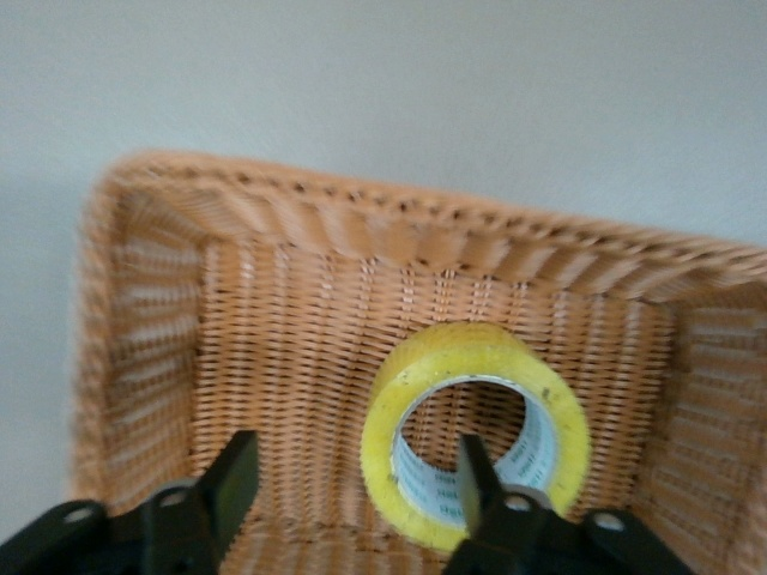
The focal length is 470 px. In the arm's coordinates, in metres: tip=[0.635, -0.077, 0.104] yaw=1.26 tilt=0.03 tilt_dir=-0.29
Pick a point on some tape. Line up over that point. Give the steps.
Tape: pixel (414, 494)
Going straight down, the gripper lands at: (368, 388)
Offset right in the picture ≈ 0.023 m
Offset up in the picture ≈ -0.053 m
Picture right, in the arm's axes = (cos(yaw), sin(yaw)) = (cos(1.26), sin(1.26)) = (0.306, 0.952)
Picture up, in the arm's axes = (-sin(yaw), cos(yaw)) = (-0.952, 0.306)
Move = offset right · picture right + offset up · picture up = 0.023 · (0.306, 0.952) + (-0.053) · (-0.952, 0.306) = (0.057, 0.006) m
New position = tip + move = (0.635, -0.077) + (0.057, 0.006) = (0.692, -0.071) m
Length of the move = √(0.057² + 0.006²) = 0.057 m
Lined up before the move (within 0.02 m)? 0.057 ≥ 0.02, so no
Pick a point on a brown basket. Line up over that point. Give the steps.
Brown basket: pixel (252, 290)
Going straight down, the gripper lands at: (368, 388)
Offset right in the picture ≈ -0.068 m
Offset up in the picture ≈ 0.051 m
Picture right, in the arm's axes = (cos(yaw), sin(yaw)) = (cos(1.26), sin(1.26)) = (0.306, 0.952)
Picture up, in the arm's axes = (-sin(yaw), cos(yaw)) = (-0.952, 0.306)
Move = offset right · picture right + offset up · picture up = -0.068 · (0.306, 0.952) + 0.051 · (-0.952, 0.306) = (-0.069, -0.049) m
New position = tip + move = (0.635, -0.077) + (-0.069, -0.049) = (0.566, -0.126) m
Length of the move = √((-0.069)² + (-0.049)²) = 0.085 m
Lined up before the move (within 0.02 m)? 0.085 ≥ 0.02, so no
